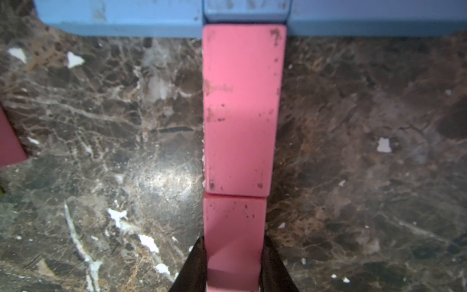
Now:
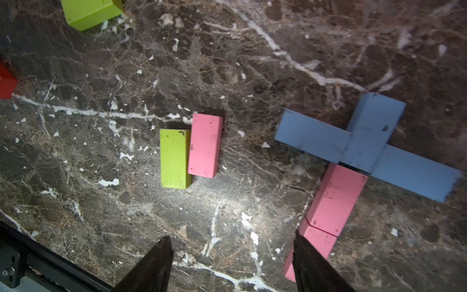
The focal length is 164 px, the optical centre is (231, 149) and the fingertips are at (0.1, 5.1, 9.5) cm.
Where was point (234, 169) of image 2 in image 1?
[51, 137]
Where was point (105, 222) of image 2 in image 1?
out of view
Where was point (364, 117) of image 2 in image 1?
out of view
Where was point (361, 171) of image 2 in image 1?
[262, 20]
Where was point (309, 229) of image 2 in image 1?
[207, 204]
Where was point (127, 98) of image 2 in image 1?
out of view
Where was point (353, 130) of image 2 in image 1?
out of view
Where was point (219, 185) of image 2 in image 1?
[46, 176]
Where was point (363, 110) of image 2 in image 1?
out of view
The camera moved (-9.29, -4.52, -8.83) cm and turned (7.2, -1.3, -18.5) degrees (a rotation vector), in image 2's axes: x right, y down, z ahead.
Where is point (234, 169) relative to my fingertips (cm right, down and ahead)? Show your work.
Same point in image 1: (51, 137)
Lens distortion: small
Without the rotation = (51, 137) rotated by (-7.2, 1.3, 18.5) degrees = (72, 104)
Shift in x = 72 - 234 = -162 px
Pixels from centre = 72 - 231 = -159 px
Depth = (focal length · move right - pixels from centre · move ahead) / shift = (164 · (-9.29) - (-159) · (-8.83)) / (-162) = (-1523.56 - 1403.97) / (-162) = -2927.53 / (-162) = 18.1 cm
Right of the camera ≈ 0.3 cm
Down from the camera ≈ 2.0 cm
From the fingertips = (right, down, depth) - fingertips = (0.3, 2.0, 18.1) - (0.1, 5.1, 9.5) = (0.2, -3.1, 8.6) cm
Between the fingers? no
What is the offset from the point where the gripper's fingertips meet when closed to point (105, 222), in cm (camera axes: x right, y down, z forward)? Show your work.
Same point in image 1: out of view, so can't triangulate
Estimated depth ≈ 21.9 cm
Right of the camera ≈ -16.8 cm
Down from the camera ≈ 9.0 cm
From the fingertips = (right, down, depth) - fingertips = (-16.8, 9.0, 21.9) - (0.1, 5.1, 9.5) = (-16.9, 3.9, 12.4) cm
Between the fingers? no
